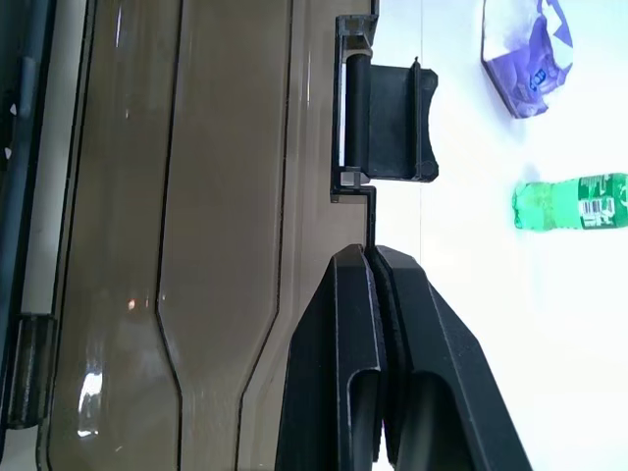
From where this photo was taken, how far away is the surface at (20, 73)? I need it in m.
0.120m.
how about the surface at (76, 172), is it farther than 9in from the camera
No.
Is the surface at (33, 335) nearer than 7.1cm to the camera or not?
No.
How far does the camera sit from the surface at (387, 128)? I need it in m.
0.100m.
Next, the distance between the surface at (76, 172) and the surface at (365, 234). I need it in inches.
3.8in.
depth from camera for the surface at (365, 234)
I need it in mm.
100mm.
